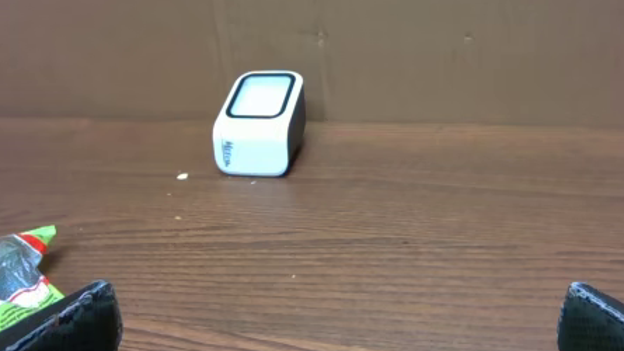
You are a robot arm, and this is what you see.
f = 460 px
1. Distance, please: fingertips to the white rounded-square plastic scanner. In inches, please. Reply in plain English.
17.2 inches, roughly.
